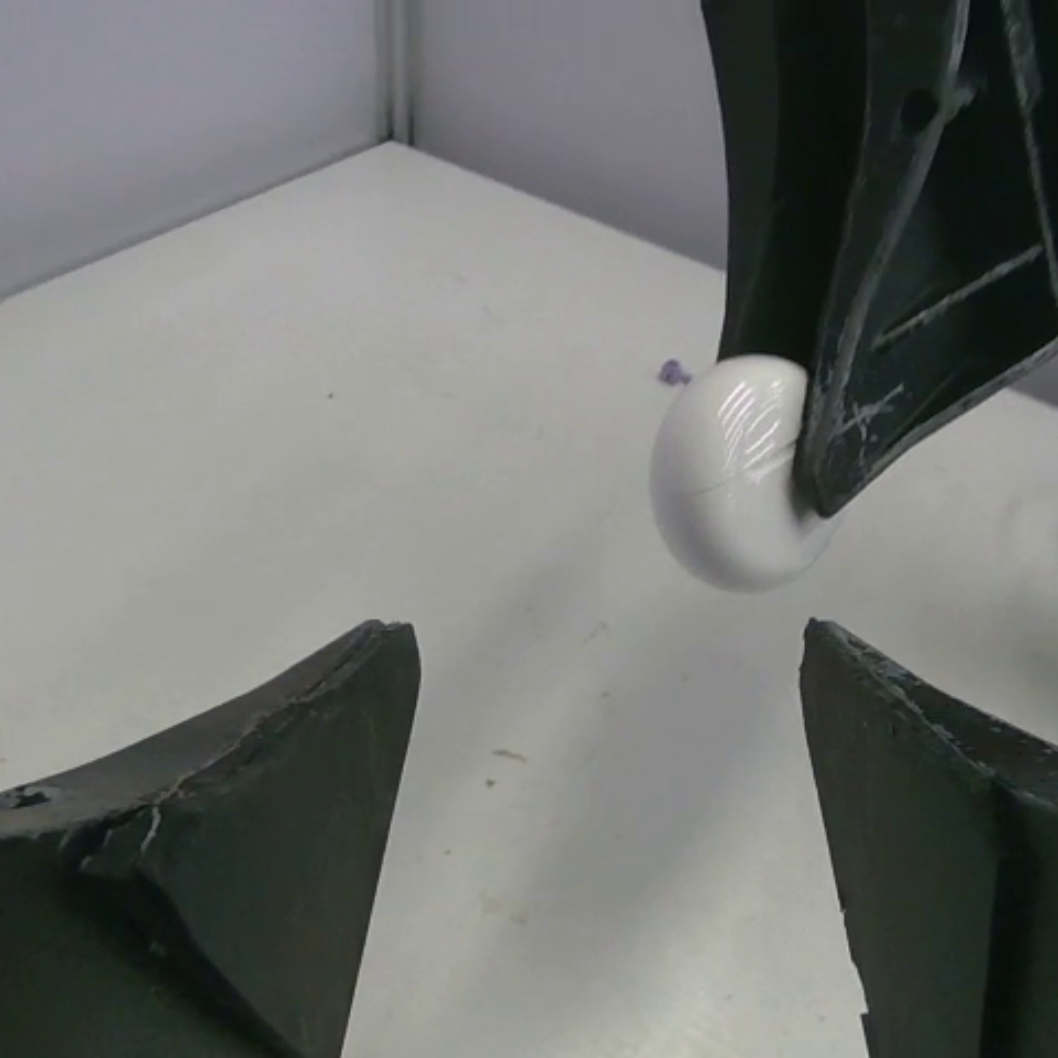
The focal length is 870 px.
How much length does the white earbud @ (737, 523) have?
4.5 cm.
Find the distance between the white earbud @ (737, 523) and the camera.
16.5 cm.
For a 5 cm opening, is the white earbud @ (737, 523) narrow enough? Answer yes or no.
Yes.
